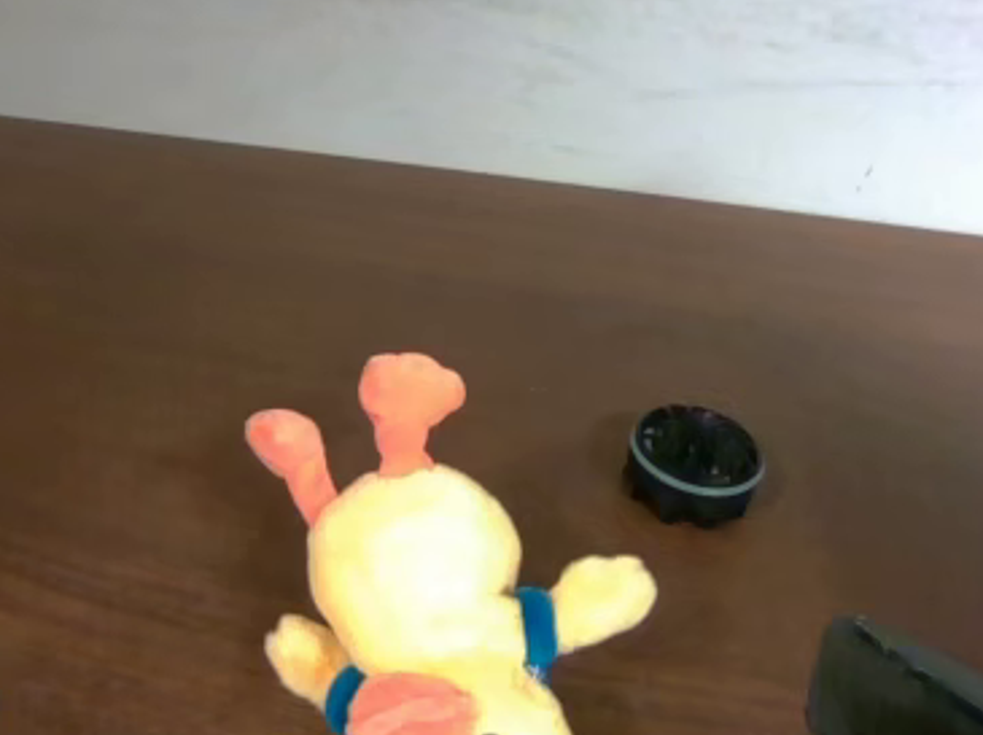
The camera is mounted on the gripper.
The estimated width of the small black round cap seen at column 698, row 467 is 51 millimetres.
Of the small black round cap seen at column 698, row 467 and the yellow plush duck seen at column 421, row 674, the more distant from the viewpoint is the small black round cap.
